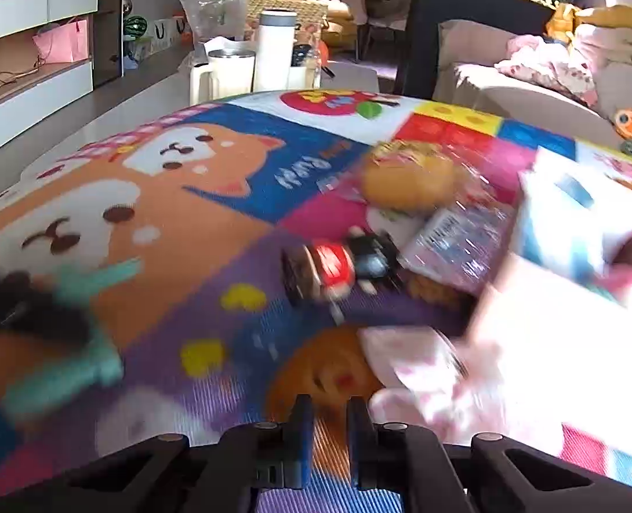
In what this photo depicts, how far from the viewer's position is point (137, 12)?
2760mm

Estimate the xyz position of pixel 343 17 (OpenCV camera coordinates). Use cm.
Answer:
(14.7, -138.0, 221.9)

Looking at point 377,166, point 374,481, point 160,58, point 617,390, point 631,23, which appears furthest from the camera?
point 160,58

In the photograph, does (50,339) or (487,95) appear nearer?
(50,339)

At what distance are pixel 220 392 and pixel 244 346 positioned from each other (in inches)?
1.09

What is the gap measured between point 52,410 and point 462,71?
1.886 meters

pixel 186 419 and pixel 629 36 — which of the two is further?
pixel 629 36

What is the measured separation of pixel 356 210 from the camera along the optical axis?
0.309 meters

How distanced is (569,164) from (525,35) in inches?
84.76

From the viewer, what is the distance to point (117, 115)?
80.5 cm

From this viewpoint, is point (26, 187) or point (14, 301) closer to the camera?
point (14, 301)

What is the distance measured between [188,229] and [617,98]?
181.5cm

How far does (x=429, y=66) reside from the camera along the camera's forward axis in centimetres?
210.9

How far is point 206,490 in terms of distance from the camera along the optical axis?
0.062m

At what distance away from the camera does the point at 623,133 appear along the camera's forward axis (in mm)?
1164

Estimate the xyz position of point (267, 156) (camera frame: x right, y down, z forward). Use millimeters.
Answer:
(-42, -88, 369)

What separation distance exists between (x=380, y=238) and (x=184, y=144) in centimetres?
22.9

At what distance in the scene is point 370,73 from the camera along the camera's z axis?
4.523ft

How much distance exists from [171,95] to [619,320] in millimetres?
979

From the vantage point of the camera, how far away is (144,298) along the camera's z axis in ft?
0.686

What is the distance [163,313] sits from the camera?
202mm

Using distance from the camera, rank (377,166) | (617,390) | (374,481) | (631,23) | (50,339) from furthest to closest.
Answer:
(631,23) > (377,166) > (50,339) > (617,390) > (374,481)

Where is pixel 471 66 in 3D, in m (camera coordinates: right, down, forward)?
(0.682, -0.868, 1.729)
